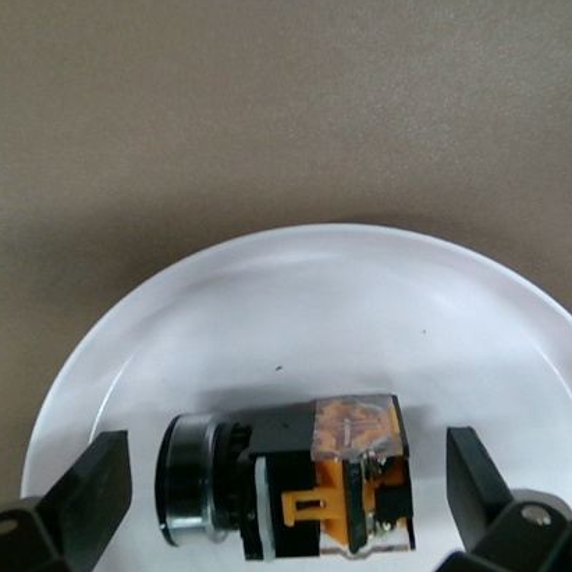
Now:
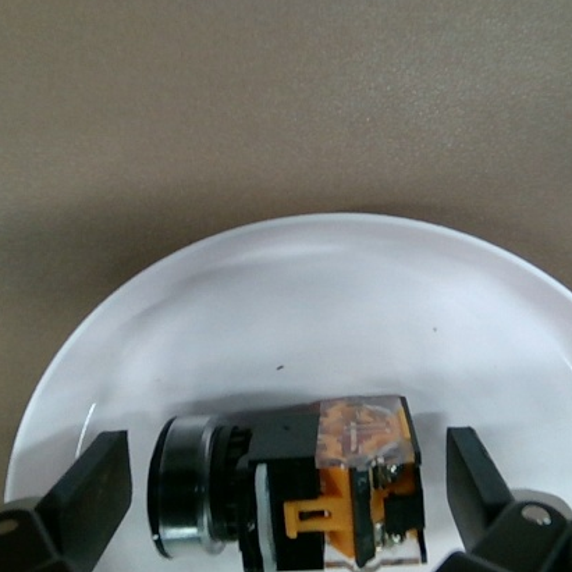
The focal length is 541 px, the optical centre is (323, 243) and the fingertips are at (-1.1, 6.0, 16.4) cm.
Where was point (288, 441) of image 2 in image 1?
[286, 437]
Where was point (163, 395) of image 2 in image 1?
[169, 395]
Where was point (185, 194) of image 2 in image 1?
[189, 205]
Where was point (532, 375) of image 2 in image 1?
[516, 375]
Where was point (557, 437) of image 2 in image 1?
[541, 433]
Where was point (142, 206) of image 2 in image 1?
[149, 217]
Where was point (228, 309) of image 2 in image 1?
[230, 313]
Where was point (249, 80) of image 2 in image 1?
[249, 98]
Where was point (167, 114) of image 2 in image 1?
[172, 131]
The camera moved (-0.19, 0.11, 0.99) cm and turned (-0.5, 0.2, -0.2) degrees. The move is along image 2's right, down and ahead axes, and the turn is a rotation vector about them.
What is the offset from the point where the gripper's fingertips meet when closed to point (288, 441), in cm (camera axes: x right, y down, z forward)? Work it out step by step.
Match in image 1: (286, 437)
Lens distortion: small
Corrected for the turn = (286, 437) rotated by (0.5, -0.2, 0.2) degrees = (284, 432)
Disparity in y = 432 - 441 = -9 px, too small to triangulate
Depth ≈ 13.4 cm
Right of the camera = (x - centre x) · depth / focal length = (288 - 323) · 13.4 / 541 = -0.9 cm
Down from the camera = (y - centre y) · depth / focal length = (441 - 243) · 13.4 / 541 = 4.9 cm
Offset = (right, down, depth) - fingertips = (-0.9, 4.9, 13.4) - (-1.1, 6.0, 16.4) = (0.2, -1.1, -3.0) cm
Is that point where the fingertips would close? maybe
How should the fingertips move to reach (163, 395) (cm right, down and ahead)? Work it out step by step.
Match in image 1: (169, 395)
Lens distortion: small
Corrected for the turn = (169, 395) rotated by (0.5, -0.2, 0.2) degrees = (167, 390)
Disparity in y = 390 - 395 = -5 px, too small to triangulate
Depth ≈ 15.5 cm
Right of the camera = (x - centre x) · depth / focal length = (163 - 323) · 15.5 / 541 = -4.6 cm
Down from the camera = (y - centre y) · depth / focal length = (395 - 243) · 15.5 / 541 = 4.4 cm
Offset = (right, down, depth) - fingertips = (-4.6, 4.4, 15.5) - (-1.1, 6.0, 16.4) = (-3.5, -1.6, -0.9) cm
Is that point where the fingertips would close? maybe
